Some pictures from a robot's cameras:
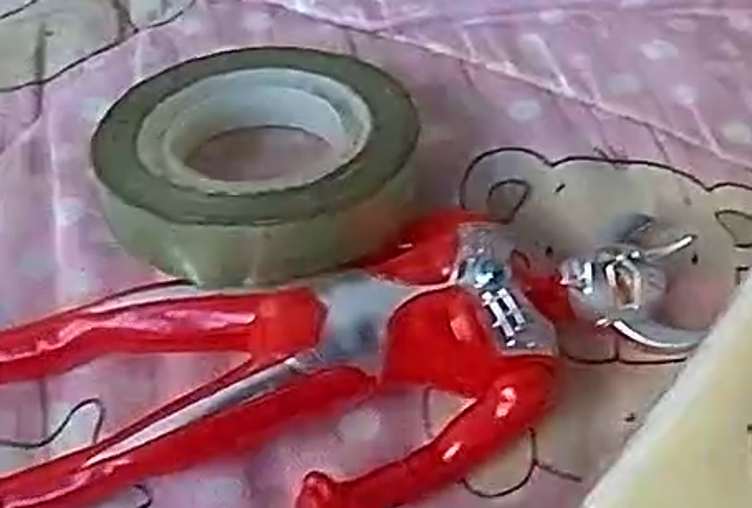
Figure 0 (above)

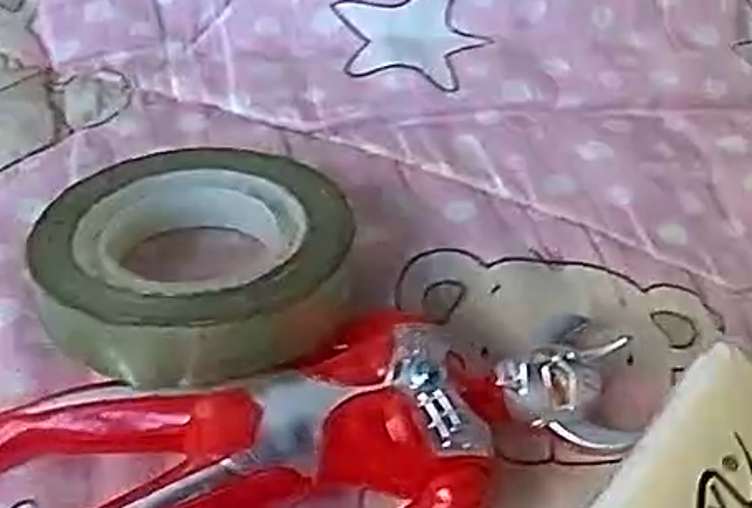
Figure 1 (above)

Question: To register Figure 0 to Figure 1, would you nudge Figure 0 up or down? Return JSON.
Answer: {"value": "down"}

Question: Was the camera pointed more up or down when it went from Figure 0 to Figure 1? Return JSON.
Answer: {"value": "up"}

